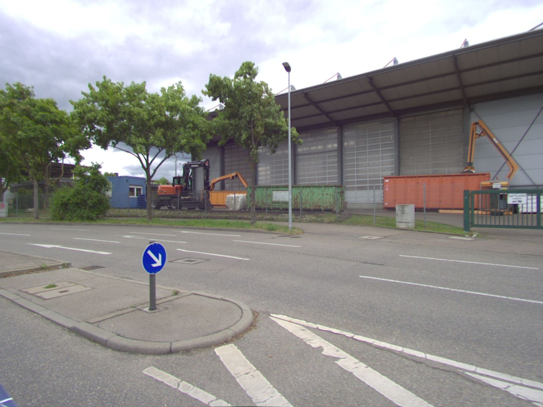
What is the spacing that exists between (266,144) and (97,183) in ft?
45.9

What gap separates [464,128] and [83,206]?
28933 mm

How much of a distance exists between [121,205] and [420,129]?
2672cm

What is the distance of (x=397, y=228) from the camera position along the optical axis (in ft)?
55.2

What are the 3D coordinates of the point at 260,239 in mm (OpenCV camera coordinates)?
(-502, 1482, 14317)

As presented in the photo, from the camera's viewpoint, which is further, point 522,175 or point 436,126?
point 436,126

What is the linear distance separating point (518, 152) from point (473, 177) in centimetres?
440

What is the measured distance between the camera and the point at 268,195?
2399 cm

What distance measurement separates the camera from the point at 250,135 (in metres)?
19.0

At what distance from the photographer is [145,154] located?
18.9 m

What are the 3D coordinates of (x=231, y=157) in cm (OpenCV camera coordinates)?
(-477, -525, 3986)

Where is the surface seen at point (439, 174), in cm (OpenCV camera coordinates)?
(1313, -220, 2769)

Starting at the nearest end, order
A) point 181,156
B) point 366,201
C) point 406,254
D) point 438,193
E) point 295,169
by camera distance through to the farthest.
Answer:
point 406,254
point 181,156
point 438,193
point 366,201
point 295,169

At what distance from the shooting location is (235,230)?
17.7 metres

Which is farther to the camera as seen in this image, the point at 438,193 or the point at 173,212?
the point at 173,212

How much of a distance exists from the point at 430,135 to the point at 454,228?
1500 cm

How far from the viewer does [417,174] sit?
28508mm

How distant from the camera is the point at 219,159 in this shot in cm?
4030

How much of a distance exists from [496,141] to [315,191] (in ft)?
41.1

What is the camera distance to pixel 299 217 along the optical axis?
22421 millimetres

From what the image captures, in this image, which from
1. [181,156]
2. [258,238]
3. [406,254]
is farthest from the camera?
[181,156]

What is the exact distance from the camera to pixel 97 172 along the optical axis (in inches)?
970

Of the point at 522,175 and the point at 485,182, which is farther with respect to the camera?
the point at 522,175
